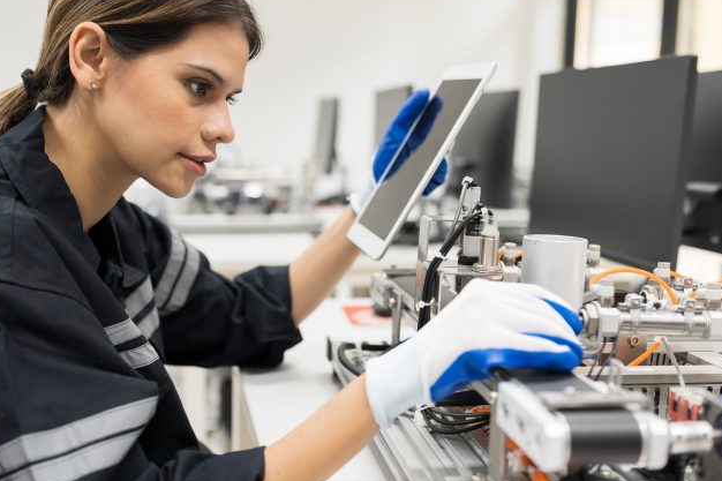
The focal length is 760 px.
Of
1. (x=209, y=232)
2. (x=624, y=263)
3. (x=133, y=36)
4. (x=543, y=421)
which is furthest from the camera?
(x=209, y=232)

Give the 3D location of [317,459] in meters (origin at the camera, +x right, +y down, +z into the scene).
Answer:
(-0.05, 0.24, 0.82)

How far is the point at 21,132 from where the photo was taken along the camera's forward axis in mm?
957

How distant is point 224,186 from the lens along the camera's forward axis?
3.31 m

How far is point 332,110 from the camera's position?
387 centimetres

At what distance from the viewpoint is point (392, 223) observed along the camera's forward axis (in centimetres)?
118

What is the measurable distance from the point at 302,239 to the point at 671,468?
7.13 feet

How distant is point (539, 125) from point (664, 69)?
1.38 ft

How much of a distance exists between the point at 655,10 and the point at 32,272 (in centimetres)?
394

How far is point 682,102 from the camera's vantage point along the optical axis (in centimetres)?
124

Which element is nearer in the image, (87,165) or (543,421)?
(543,421)

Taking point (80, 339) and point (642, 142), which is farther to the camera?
point (642, 142)

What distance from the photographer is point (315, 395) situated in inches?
47.5

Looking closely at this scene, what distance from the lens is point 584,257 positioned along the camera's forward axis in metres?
0.88

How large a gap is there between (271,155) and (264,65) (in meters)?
0.57

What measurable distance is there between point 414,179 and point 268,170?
2324 millimetres

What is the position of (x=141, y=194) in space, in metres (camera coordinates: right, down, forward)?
(-0.92, -0.19, 3.16)

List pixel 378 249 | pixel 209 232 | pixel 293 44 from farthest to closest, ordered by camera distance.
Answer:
1. pixel 293 44
2. pixel 209 232
3. pixel 378 249

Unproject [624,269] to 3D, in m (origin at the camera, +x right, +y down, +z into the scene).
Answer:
(0.37, 0.04, 1.06)

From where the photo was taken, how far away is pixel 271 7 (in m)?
4.79

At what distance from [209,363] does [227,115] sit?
52cm

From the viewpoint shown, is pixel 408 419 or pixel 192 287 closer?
pixel 408 419

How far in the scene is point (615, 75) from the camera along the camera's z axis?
4.69ft
